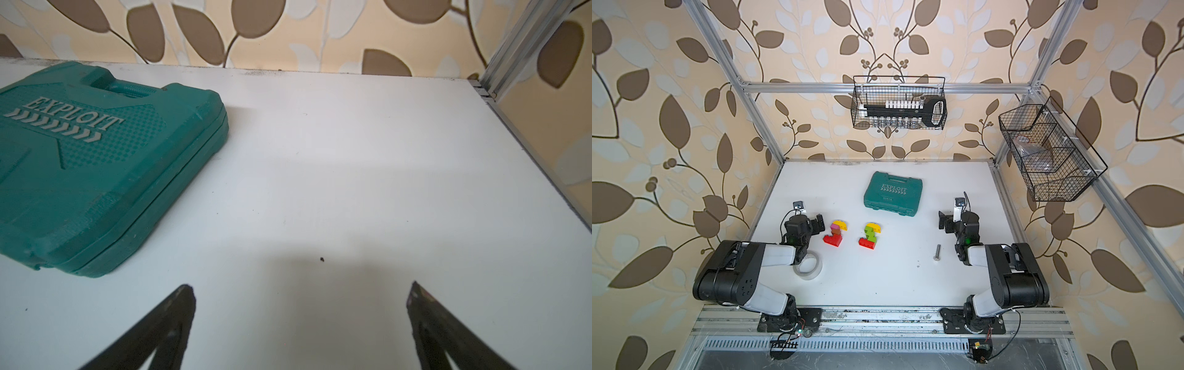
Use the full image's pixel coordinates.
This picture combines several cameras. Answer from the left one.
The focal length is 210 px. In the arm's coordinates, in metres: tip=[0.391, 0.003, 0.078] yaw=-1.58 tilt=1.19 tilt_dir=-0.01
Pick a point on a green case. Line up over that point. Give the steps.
Green case: at (81, 160)
Where the gripper would land: (301, 326)
Error right in the picture ≈ -0.181 m
Error up in the picture ≈ 0.096 m
Picture right, in the arm's axes = (cos(yaw), sin(yaw)) = (cos(-1.58), sin(-1.58)) = (-0.009, -1.000)
Picture up, in the arm's axes = (-sin(yaw), cos(yaw)) = (1.000, -0.009)
Move = error right × picture right + error up × picture up = -0.181 × (-0.009, -1.000) + 0.096 × (1.000, -0.009) = (0.098, 0.180) m
New position = tip + move = (0.391, 0.003) + (0.098, 0.180) = (0.489, 0.183) m
Distance to move = √(0.098² + 0.180²) = 0.205 m
Lined up before moving (within 0.02 m)? 0.205 ≥ 0.02, so no
